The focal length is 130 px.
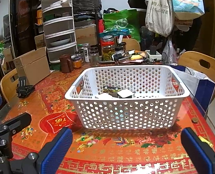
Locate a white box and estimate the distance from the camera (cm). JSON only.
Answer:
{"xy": [125, 93], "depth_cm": 45.0}

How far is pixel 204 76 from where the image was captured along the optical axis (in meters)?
0.64

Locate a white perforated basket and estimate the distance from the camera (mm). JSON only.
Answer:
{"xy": [128, 114], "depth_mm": 296}

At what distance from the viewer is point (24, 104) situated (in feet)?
1.79

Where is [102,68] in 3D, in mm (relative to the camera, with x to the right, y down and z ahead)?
(-17, -66, 470)

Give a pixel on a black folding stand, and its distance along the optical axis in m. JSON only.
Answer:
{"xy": [24, 87], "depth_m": 0.599}

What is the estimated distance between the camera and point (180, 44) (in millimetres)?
1006

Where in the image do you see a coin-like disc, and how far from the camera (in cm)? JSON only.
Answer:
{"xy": [195, 120], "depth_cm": 32.6}

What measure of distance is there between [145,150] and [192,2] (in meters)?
1.01

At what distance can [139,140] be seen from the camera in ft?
1.02

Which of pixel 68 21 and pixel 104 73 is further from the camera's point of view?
pixel 68 21

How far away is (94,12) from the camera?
3.841 ft

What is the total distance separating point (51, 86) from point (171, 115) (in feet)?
2.04

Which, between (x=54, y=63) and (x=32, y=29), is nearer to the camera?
(x=54, y=63)

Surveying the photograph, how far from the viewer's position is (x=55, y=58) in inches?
35.42

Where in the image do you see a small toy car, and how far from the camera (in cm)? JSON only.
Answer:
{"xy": [110, 89], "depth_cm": 46.7}

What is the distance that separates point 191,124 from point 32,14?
5.750ft

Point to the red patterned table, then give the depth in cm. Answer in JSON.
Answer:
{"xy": [149, 152], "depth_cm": 27.5}

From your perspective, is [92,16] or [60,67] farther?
[92,16]

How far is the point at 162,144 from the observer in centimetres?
28.5

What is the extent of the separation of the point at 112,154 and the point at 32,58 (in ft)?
2.36

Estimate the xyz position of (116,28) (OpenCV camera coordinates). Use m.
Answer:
(0.080, -0.623, 1.256)

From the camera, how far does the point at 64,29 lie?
0.82 m
